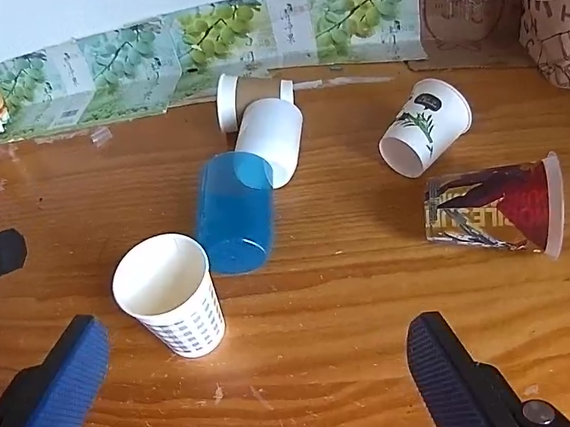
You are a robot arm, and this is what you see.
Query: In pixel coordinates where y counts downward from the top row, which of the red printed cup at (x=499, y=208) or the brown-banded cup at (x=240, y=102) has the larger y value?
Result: The red printed cup
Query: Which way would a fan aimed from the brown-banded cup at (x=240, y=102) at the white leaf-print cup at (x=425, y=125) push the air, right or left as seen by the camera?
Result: Right
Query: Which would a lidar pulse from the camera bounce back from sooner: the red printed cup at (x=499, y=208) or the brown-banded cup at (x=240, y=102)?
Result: The red printed cup
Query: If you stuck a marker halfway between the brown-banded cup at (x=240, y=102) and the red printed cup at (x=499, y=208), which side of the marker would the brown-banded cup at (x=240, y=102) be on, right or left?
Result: Left
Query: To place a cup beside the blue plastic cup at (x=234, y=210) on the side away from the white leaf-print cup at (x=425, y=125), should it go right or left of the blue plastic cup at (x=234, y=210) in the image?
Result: Left
